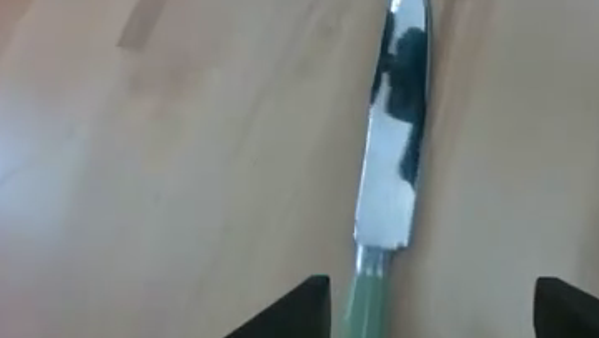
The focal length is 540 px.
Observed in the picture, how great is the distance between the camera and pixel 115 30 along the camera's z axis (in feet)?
0.722

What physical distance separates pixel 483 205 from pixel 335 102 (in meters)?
0.062

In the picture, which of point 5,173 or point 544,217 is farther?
point 5,173

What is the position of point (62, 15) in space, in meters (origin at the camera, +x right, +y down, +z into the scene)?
(-0.090, -0.059, 0.229)

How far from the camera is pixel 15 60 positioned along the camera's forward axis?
0.225 meters

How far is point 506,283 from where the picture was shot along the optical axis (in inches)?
5.94

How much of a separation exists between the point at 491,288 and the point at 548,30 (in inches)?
3.64

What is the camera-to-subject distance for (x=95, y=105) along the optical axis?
0.209m

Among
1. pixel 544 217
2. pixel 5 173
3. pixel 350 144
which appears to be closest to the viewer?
pixel 544 217

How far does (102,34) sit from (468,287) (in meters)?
0.165

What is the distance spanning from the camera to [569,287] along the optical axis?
0.092m

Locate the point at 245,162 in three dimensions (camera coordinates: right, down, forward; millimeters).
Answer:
(-17, -2, 187)

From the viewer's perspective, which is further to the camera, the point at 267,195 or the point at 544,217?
the point at 267,195

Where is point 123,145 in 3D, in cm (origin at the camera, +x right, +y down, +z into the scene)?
(-6.0, -0.8, 20.0)

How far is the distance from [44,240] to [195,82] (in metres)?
0.073

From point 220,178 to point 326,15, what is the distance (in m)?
0.071

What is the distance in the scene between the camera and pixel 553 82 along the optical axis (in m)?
0.171

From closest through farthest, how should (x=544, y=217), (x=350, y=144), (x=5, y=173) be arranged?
(x=544, y=217), (x=350, y=144), (x=5, y=173)

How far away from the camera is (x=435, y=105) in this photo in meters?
0.178

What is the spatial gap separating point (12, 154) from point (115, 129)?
38 mm

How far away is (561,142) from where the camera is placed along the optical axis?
16.3cm

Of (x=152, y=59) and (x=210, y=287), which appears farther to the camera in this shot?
(x=152, y=59)

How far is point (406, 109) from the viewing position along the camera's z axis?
177 mm
